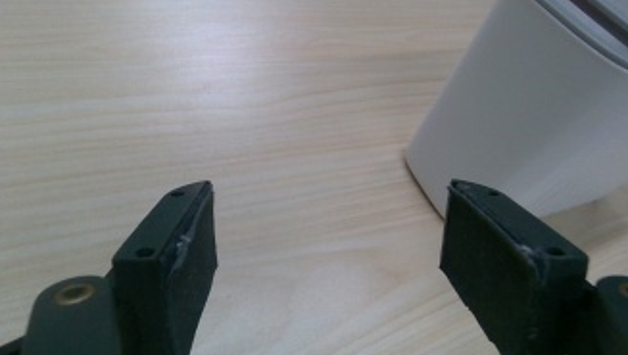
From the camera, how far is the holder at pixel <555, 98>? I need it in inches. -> 6.5 in
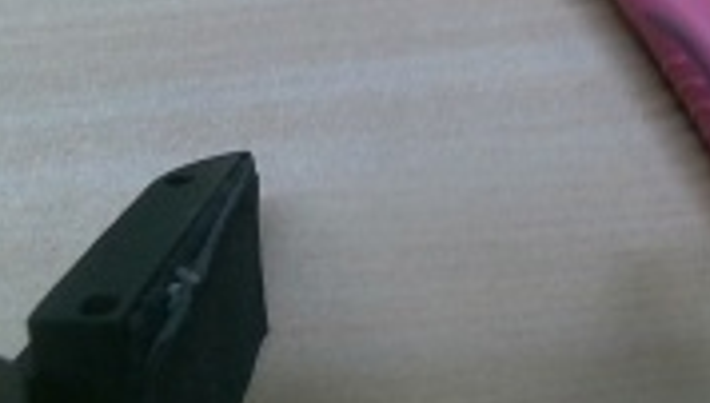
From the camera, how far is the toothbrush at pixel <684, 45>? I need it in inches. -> 4.5 in
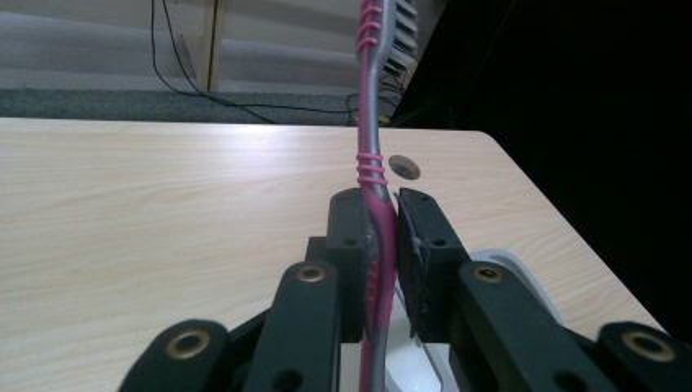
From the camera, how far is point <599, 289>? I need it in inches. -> 18.6 in
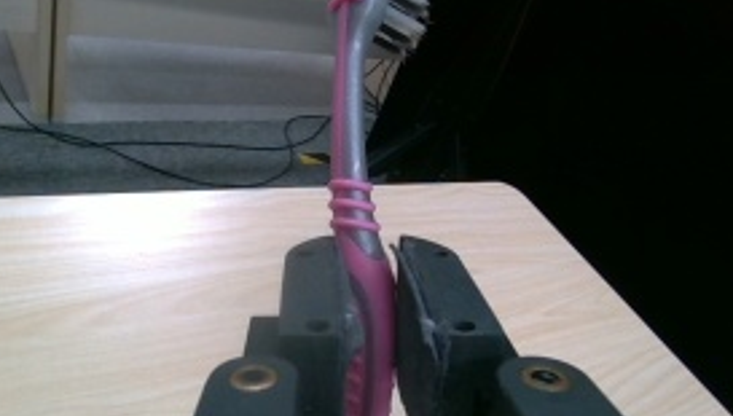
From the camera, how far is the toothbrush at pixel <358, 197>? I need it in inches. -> 4.0 in
